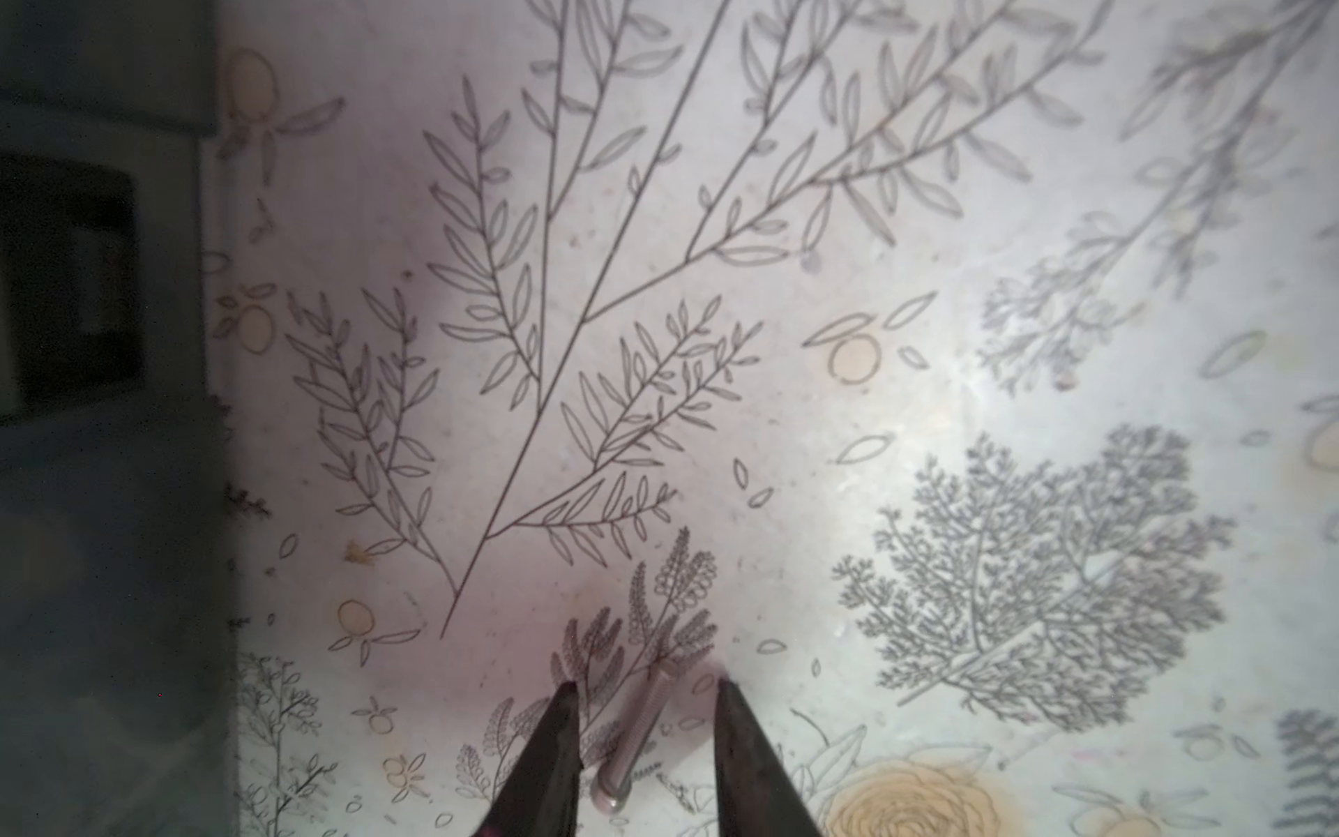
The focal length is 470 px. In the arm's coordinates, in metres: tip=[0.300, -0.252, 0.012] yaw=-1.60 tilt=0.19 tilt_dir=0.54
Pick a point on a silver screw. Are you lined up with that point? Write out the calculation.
Silver screw: pixel (611, 786)
Where the gripper would land: (654, 699)
Offset right in the image: about -0.008 m
Offset up in the image: about -0.018 m
Image right, in the arm's axes = (cos(yaw), sin(yaw)) = (cos(-1.60), sin(-1.60)) = (-0.029, -1.000)
Image up, in the arm's axes = (-sin(yaw), cos(yaw)) = (1.000, -0.029)
Move = offset right * image right + offset up * image up = -0.008 * (-0.029, -1.000) + (-0.018) * (1.000, -0.029) = (-0.018, 0.009) m
New position = tip + move = (0.300, -0.252) + (-0.018, 0.009) = (0.282, -0.243) m
Distance to move = sqrt((-0.018)^2 + 0.009^2) = 0.02012 m
Lined up (within 0.02 m)? 0.02012 >= 0.02, so no
